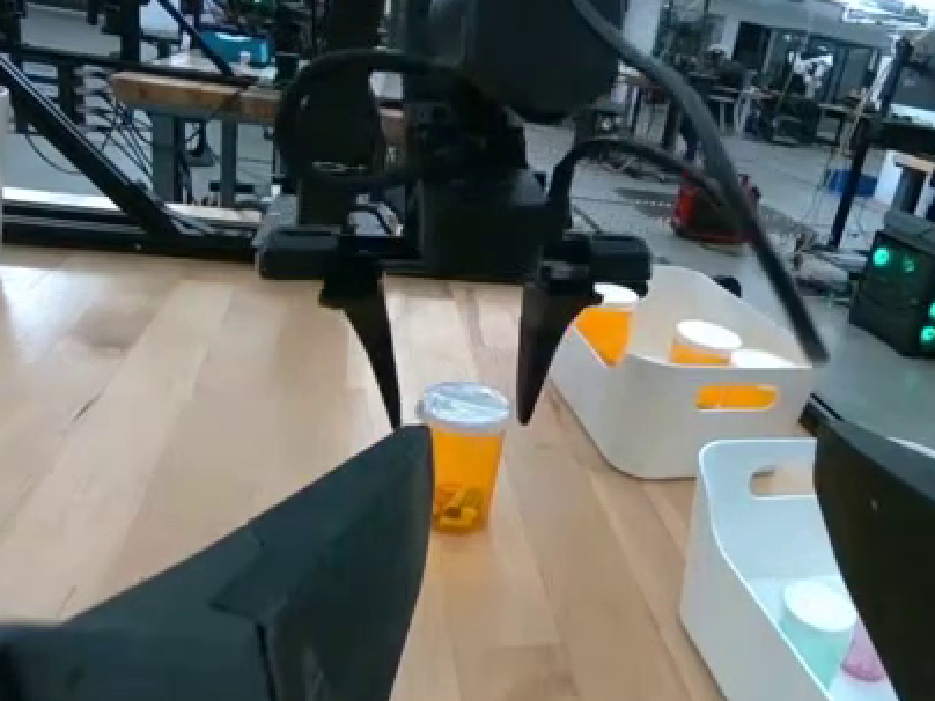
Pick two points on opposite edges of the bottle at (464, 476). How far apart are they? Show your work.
Real size ≈ 7.6 cm
Edge pixels: (464, 382), (464, 530)
Apparent size = 530 - 382 = 148 px
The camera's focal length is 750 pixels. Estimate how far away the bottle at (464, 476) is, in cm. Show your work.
Distance from the camera = focal length * real size / apparent size = 750 * 7.6 / 148 = 38.5 cm
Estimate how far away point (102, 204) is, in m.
0.705
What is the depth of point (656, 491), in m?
0.452
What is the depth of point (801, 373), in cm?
46.5
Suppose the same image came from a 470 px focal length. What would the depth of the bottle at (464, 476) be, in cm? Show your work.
Distance from the camera = focal length * real size / apparent size = 470 * 7.6 / 148 = 24.1 cm
